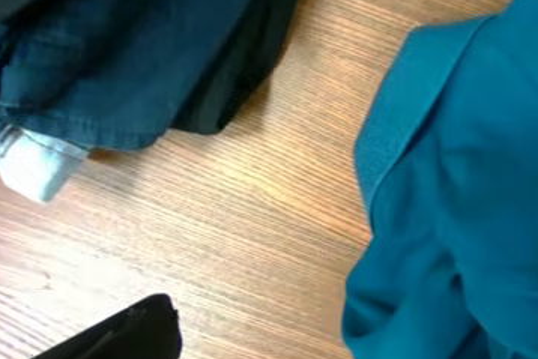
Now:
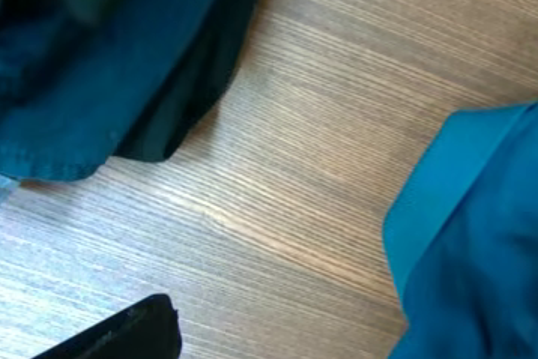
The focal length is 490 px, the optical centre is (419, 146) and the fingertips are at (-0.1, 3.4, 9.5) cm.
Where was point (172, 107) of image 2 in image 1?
[224, 79]
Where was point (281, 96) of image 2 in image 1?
[330, 70]
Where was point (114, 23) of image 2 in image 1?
out of view
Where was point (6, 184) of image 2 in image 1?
[77, 153]
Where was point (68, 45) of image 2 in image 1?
[127, 16]
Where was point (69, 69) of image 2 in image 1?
[129, 41]
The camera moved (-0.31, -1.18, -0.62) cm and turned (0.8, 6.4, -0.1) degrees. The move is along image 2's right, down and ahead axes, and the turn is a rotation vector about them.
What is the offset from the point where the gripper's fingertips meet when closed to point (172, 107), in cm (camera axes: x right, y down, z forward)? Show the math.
Match in image 1: (224, 79)
Lens distortion: small
Without the rotation = (224, 79) rotated by (-0.8, -6.4, 0.1) degrees = (158, 82)
Disparity in y = 82 - 107 = -25 px
Pixels from centre = 82 - 146 = -64 px
Depth = (focal length · move down - pixels from centre · move ahead) / disparity = (490 · (-1.18) - (-64) · (-0.62)) / (-25) = (-578.2 - 39.68) / (-25) = -617.88 / (-25) = 24.7 cm
Right of the camera ≈ -12.6 cm
Down from the camera ≈ -2.0 cm
Offset = (right, down, depth) - fingertips = (-12.6, -2.0, 24.7) - (-0.1, 3.4, 9.5) = (-12.5, -5.4, 15.2) cm
Between the fingers? no
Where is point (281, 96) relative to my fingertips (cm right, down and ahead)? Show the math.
Match in image 1: (330, 70)
Lens distortion: small
Without the rotation = (330, 70) rotated by (-0.8, -6.4, 0.1) degrees = (272, 75)
Disparity in y = 75 - 96 = -21 px
Pixels from centre = 75 - 146 = -71 px
Depth = (focal length · move down - pixels from centre · move ahead) / disparity = (490 · (-1.18) - (-71) · (-0.62)) / (-21) = (-578.2 - 44.02) / (-21) = -622.22 / (-21) = 29.6 cm
Right of the camera = (x - centre x) · depth / focal length = (281 - 419) · 29.6 / 490 = -8.3 cm
Down from the camera = (y - centre y) · depth / focal length = (96 - 146) · 29.6 / 490 = -3.0 cm
Offset = (right, down, depth) - fingertips = (-8.3, -3.0, 29.6) - (-0.1, 3.4, 9.5) = (-8.2, -6.4, 20.1) cm
Between the fingers? no
